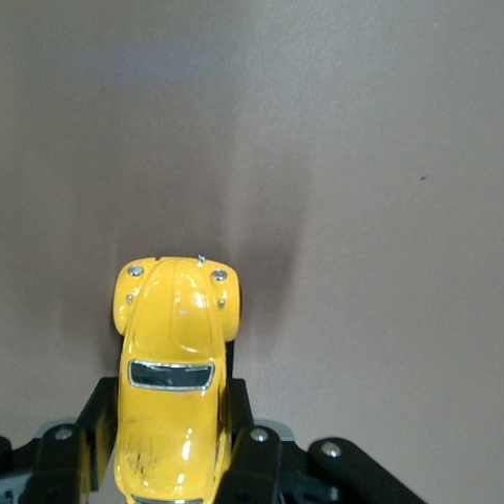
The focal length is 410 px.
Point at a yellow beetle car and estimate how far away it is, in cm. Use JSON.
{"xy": [175, 307], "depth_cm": 14.5}
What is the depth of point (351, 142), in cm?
15.9
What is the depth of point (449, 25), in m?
0.155
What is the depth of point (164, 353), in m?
0.143
